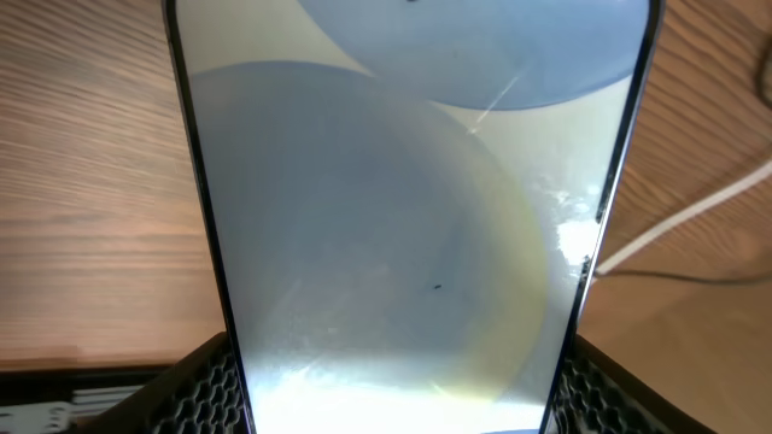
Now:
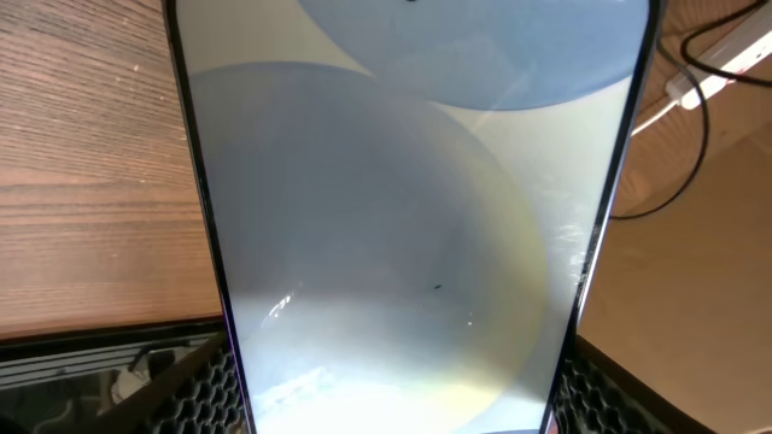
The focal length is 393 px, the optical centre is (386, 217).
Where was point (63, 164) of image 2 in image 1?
[190, 218]
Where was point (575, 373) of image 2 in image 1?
on the gripper
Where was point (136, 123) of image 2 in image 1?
hidden
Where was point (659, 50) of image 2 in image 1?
[764, 102]
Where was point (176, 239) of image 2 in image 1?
hidden
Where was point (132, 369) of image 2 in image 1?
hidden
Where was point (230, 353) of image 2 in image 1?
on the gripper
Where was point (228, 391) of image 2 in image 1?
on the gripper
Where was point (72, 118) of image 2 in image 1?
hidden
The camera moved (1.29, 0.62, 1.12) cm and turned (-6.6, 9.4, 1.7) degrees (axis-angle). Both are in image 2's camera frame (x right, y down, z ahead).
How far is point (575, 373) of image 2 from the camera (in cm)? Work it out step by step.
Same point in image 1: it moves with the camera, so can't triangulate
Depth: about 7.9 cm
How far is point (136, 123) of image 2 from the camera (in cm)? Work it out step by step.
Same point in image 1: hidden, so can't triangulate
Depth: about 20.4 cm
